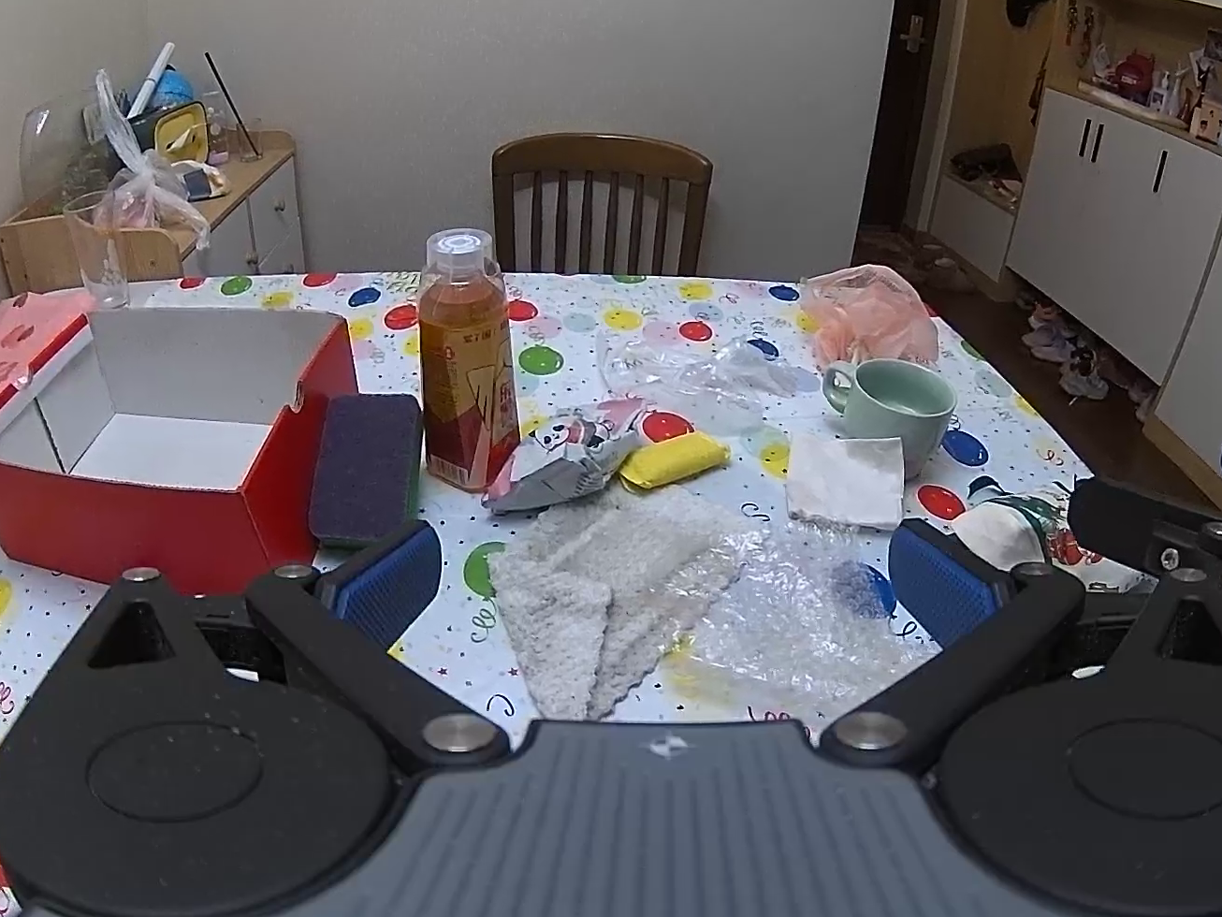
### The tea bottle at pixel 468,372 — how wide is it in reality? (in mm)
about 61mm

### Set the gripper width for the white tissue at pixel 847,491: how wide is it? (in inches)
about 3.5in

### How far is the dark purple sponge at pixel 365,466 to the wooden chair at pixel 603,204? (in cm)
about 108.6cm

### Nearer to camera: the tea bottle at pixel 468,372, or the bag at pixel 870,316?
the tea bottle

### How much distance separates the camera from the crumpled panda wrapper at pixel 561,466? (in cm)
about 45.0cm

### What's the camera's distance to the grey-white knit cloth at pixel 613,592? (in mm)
about 413mm

